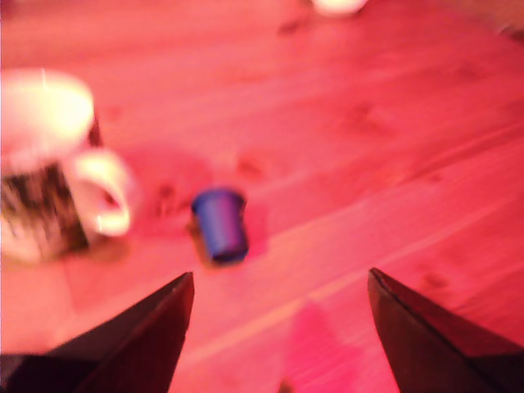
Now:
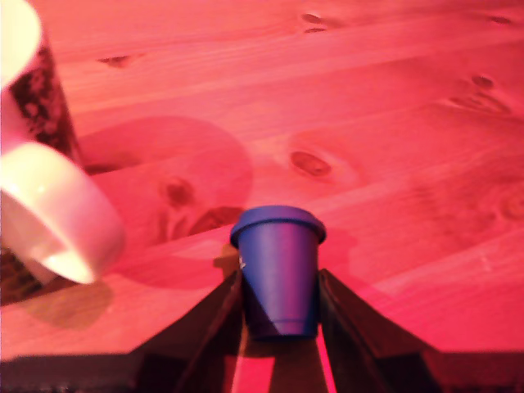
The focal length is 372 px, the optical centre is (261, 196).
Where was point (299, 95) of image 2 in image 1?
[241, 125]
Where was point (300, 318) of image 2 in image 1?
[241, 240]
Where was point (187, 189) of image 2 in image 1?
[172, 187]
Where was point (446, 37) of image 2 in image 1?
[343, 78]
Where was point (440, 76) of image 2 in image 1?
[337, 105]
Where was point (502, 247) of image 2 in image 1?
[368, 204]
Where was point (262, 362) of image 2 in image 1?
[224, 272]
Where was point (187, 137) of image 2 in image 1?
[168, 157]
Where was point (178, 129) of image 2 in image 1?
[161, 153]
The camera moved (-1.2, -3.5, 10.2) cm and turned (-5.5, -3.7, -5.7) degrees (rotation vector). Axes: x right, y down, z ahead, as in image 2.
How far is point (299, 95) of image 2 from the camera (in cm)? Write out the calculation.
Same point in image 1: (241, 125)
Lens distortion: small
With the camera's turn undone = (241, 125) rotated by (5.5, 3.7, 5.7) degrees = (274, 87)
Shift in x = 274 − 299 = -25 px
Pixels from centre = 274 − 261 = 13 px
Depth = (focal length × move right − pixels from centre × move ahead) ÷ shift = (372 × (-1.2) − 13 × 10.2) ÷ (-25) = (-446.4 − 132.6) ÷ (-25) = -579 ÷ (-25) = 23.2 cm
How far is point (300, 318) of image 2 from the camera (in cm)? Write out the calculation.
Same point in image 1: (241, 240)
Lens distortion: small
With the camera's turn undone = (241, 240) rotated by (5.5, 3.7, 5.7) degrees = (263, 203)
Shift in y = 203 − 318 = -115 px
Pixels from centre = 203 − 196 = 7 px
Depth = (focal length × move down − pixels from centre × move ahead) ÷ shift = (372 × (-3.5) − 7 × 10.2) ÷ (-115) = (-1302 − 71.4) ÷ (-115) = -1373.4 ÷ (-115) = 11.9 cm
